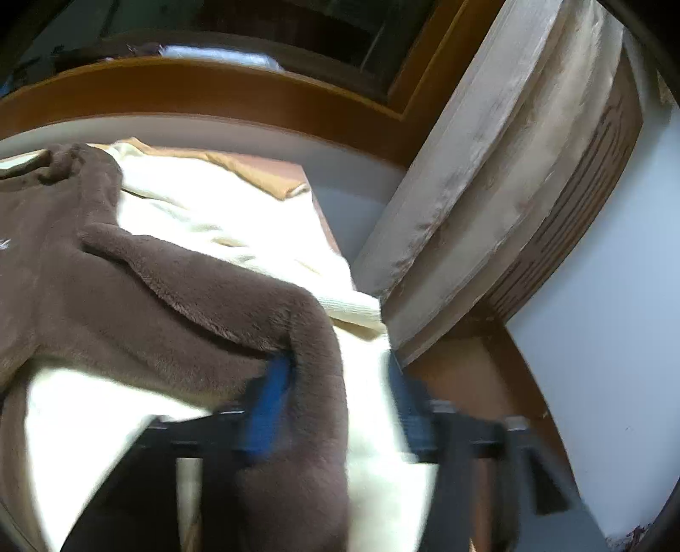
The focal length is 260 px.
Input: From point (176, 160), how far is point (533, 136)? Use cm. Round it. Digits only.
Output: 59
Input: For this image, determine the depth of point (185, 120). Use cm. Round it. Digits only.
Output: 34
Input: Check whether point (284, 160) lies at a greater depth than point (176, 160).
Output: Yes
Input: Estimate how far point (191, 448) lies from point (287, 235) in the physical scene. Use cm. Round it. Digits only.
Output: 25
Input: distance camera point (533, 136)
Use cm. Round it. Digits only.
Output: 30
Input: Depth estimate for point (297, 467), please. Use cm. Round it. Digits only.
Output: 8
